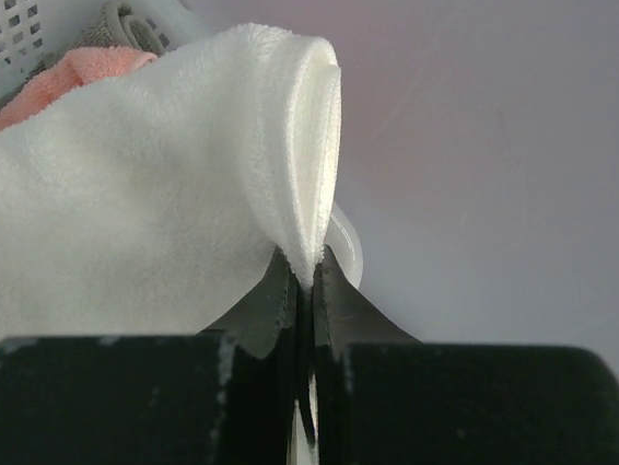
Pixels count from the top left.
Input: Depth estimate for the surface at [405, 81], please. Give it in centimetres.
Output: Looks like 20.2 cm.
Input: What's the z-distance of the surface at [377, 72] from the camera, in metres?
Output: Roughly 0.206 m.
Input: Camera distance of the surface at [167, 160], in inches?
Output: 6.6 in.
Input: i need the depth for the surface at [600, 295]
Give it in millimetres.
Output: The camera is 255 mm from the surface at [600, 295].
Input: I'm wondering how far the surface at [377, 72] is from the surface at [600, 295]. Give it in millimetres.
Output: 206 mm
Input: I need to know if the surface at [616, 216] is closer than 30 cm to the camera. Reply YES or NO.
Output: YES
